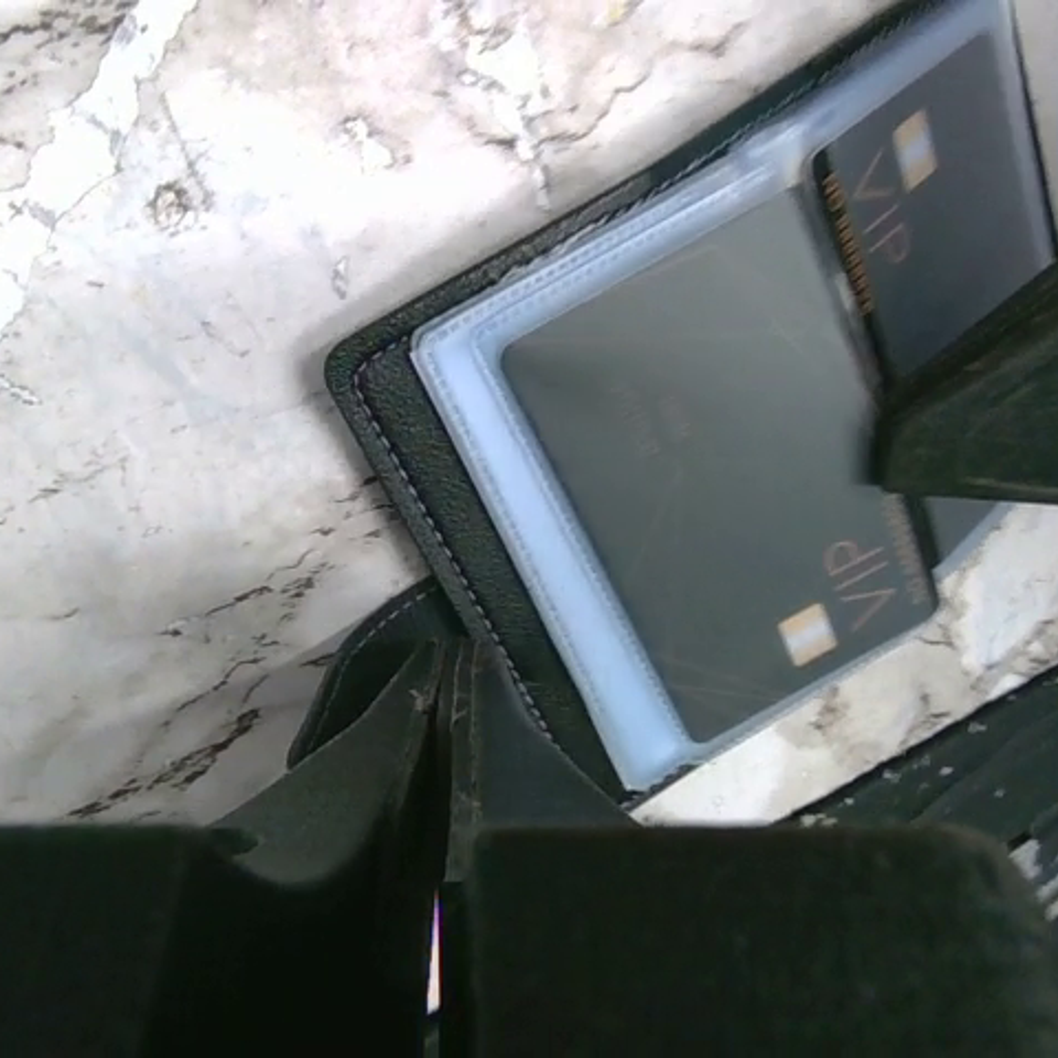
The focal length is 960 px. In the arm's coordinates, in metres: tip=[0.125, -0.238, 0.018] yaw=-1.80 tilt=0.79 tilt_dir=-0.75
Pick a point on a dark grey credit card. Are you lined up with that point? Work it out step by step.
Dark grey credit card: pixel (691, 391)
Where the gripper would land if lowered straight down: (420, 639)
Gap right in the image ≈ 0.041 m
Gap up in the image ≈ 0.040 m
Image right, in the arm's axes = (cos(yaw), sin(yaw)) = (cos(-1.80), sin(-1.80)) = (-0.227, -0.974)
Image up, in the arm's axes = (-sin(yaw), cos(yaw)) = (0.974, -0.227)
Move = gap right × image right + gap up × image up = 0.041 × (-0.227, -0.974) + 0.040 × (0.974, -0.227) = (0.030, -0.049) m
Goal = tip + move = (0.125, -0.238) + (0.030, -0.049) = (0.155, -0.287) m
Distance to move = √(0.030² + (-0.049)²) = 0.057 m
Lined up (within 0.02 m)? 0.057 ≥ 0.02, so no
